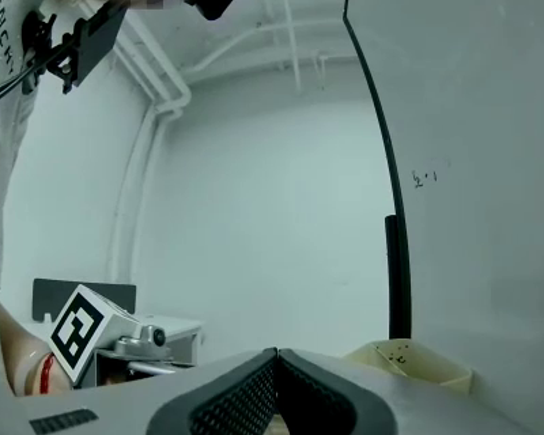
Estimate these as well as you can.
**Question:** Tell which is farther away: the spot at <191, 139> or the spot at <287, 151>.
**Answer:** the spot at <191, 139>

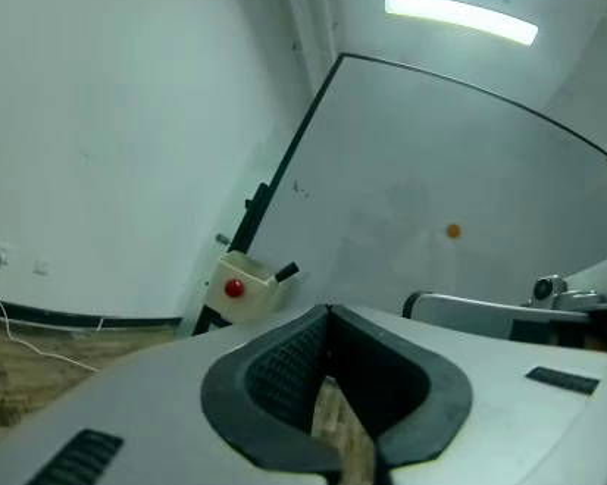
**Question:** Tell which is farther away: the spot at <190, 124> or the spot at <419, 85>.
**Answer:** the spot at <190, 124>

